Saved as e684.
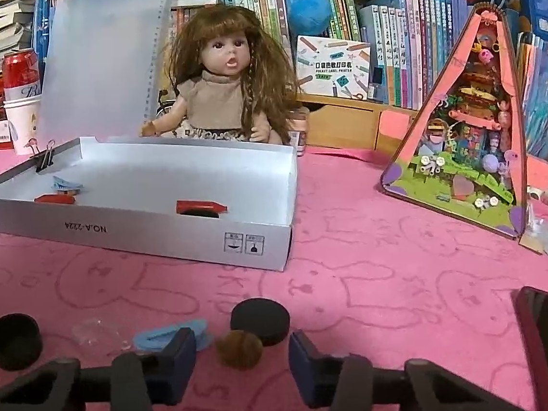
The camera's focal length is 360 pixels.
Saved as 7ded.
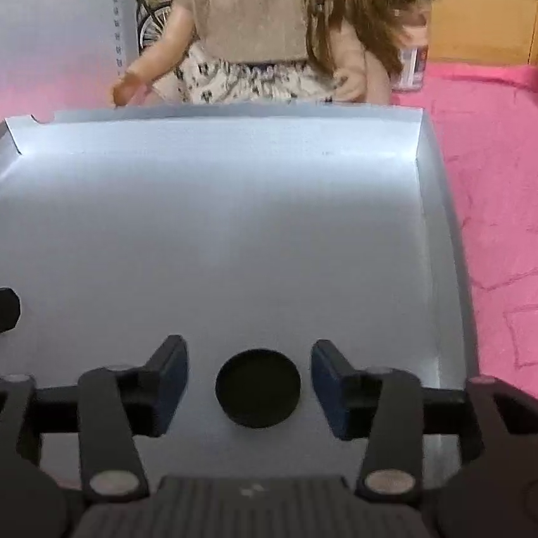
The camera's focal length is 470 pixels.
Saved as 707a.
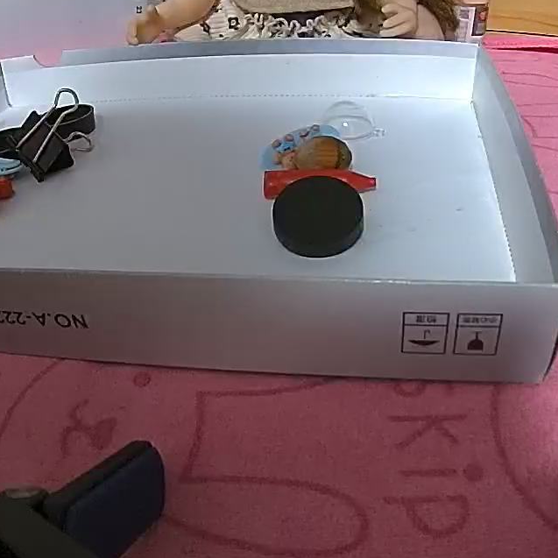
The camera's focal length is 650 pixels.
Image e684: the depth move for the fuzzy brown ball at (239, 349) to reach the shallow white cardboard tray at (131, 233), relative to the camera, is farther
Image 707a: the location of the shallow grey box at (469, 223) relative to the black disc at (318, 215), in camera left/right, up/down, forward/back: 57 millimeters right, 1 millimeter down and 16 millimeters forward
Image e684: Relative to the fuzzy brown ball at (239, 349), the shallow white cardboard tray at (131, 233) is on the left in the image.
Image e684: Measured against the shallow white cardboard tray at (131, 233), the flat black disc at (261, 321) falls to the right in the image.
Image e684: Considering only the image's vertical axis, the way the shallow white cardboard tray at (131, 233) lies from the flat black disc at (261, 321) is up.
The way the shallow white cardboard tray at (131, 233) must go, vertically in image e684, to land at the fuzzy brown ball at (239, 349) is down.
